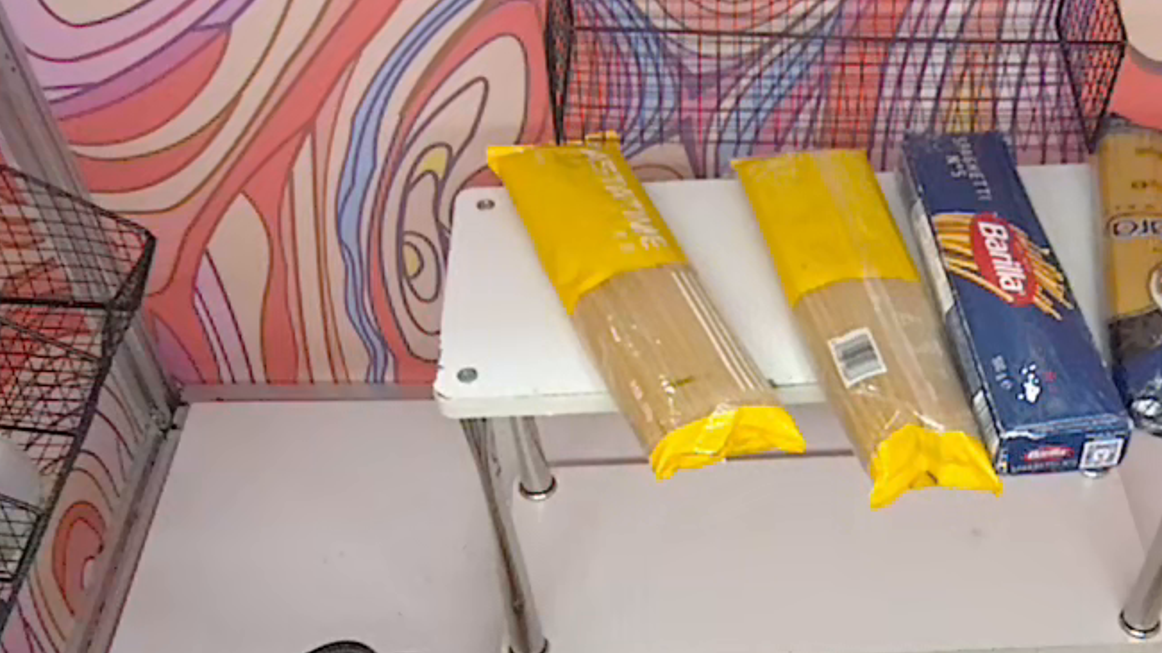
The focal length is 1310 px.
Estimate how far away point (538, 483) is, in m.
1.066
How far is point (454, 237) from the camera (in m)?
0.839
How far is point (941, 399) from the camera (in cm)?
70.4
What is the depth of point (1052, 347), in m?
0.746
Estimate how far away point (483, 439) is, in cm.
78.1
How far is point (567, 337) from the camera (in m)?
0.779
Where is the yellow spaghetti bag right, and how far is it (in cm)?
(880, 351), 72.4 cm
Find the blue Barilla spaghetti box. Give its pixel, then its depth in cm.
(1053, 412), 69.3 cm
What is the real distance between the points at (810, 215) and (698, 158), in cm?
30.4
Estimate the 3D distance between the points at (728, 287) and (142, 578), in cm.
60.2
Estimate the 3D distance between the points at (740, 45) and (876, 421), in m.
0.468
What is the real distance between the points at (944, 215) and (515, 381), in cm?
27.9
